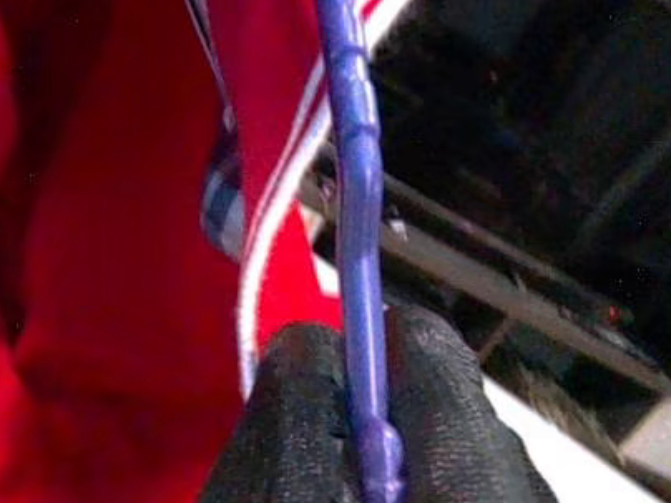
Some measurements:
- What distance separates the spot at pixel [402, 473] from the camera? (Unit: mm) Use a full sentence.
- Measured from the camera, the spot at pixel [402, 473] is 67 mm away.
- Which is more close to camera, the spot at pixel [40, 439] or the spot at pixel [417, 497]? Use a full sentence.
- From the camera's viewpoint, the closer of the spot at pixel [40, 439] and the spot at pixel [417, 497] is the spot at pixel [417, 497].
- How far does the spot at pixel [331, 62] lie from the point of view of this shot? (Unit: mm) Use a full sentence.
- Measured from the camera, the spot at pixel [331, 62] is 77 mm away.
